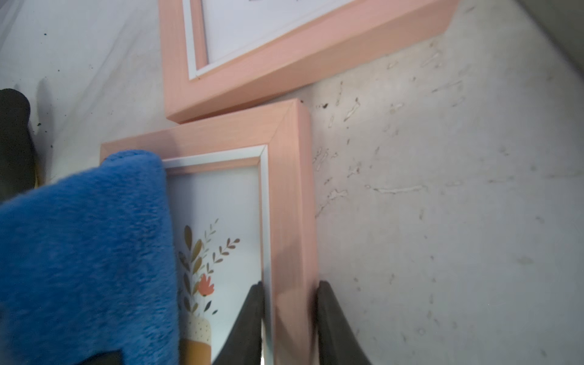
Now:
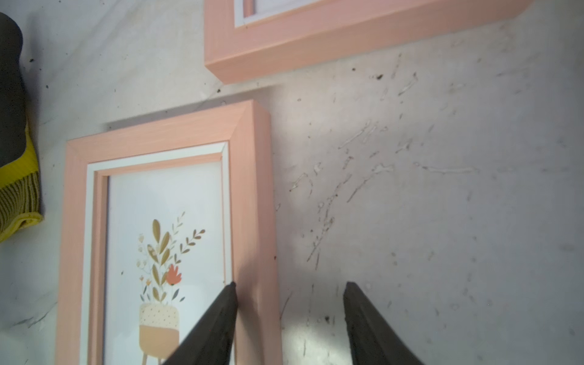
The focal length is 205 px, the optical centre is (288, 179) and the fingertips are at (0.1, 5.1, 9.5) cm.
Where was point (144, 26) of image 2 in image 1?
[124, 83]
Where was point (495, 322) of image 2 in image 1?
[463, 345]
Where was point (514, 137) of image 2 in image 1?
[457, 151]
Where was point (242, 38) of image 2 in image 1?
[195, 89]
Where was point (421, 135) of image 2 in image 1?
[368, 158]
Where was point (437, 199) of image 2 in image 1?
[391, 220]
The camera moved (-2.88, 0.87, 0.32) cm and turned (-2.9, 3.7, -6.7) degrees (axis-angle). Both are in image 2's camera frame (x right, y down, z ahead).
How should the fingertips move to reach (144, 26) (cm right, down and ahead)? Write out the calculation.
In image 1: (124, 83)
Lens distortion: small
With the camera's turn undone = (124, 83) rotated by (2.9, -3.7, 6.7) degrees = (110, 43)
Disparity in x = 110 − 144 = -34 px
Pixels from centre = 110 − 288 = -178 px
Depth = (focal length × move right − pixels from centre × move ahead) ÷ disparity = (205 × (-2.88) − (-178) × 0.32) ÷ (-34) = (-590.4 − (-56.96)) ÷ (-34) = -533.44 ÷ (-34) = 15.7 cm
Right of the camera ≈ -11.1 cm
Down from the camera ≈ -11.0 cm
Offset = (right, down, depth) − fingertips = (-11.1, -11.0, 15.7) − (0.1, 5.1, 9.5) = (-11.2, -16.1, 6.2) cm
Between the fingers? no
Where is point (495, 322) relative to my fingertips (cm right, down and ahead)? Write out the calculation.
In image 1: (463, 345)
Lens distortion: small
With the camera's turn undone = (463, 345) rotated by (2.9, -3.7, 6.7) degrees = (417, 338)
Disparity in x = 417 − 495 = -78 px
Pixels from centre = 417 − 288 = 129 px
Depth = (focal length × move right − pixels from centre × move ahead) ÷ disparity = (205 × (-2.88) − 129 × 0.32) ÷ (-78) = (-590.4 − 41.28) ÷ (-78) = -631.68 ÷ (-78) = 8.1 cm
Right of the camera ≈ 8.2 cm
Down from the camera ≈ 5.3 cm
Offset = (right, down, depth) − fingertips = (8.2, 5.3, 8.1) − (0.1, 5.1, 9.5) = (8.1, 0.2, -1.4) cm
Between the fingers? no
